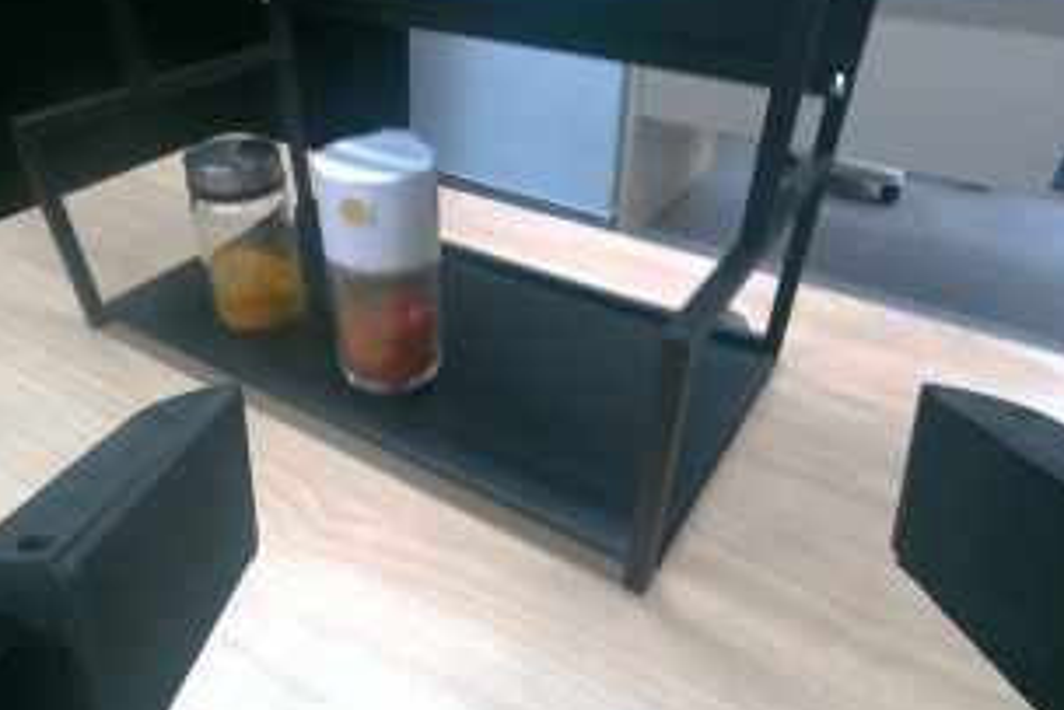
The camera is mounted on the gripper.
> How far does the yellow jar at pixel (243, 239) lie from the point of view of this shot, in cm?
43.1cm
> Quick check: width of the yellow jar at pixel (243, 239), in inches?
2.1in
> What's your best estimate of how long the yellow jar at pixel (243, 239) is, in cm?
11.5cm
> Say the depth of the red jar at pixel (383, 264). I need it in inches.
14.2in
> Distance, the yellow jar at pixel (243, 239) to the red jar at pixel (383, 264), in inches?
4.6in
